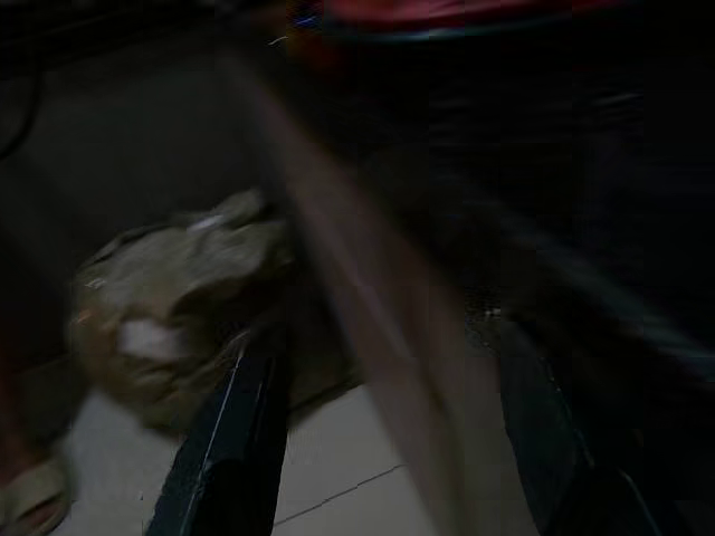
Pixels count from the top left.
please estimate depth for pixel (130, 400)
929 mm
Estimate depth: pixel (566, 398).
74 mm
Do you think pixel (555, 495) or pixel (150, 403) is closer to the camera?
pixel (555, 495)
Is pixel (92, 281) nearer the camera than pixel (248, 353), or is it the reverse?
pixel (248, 353)
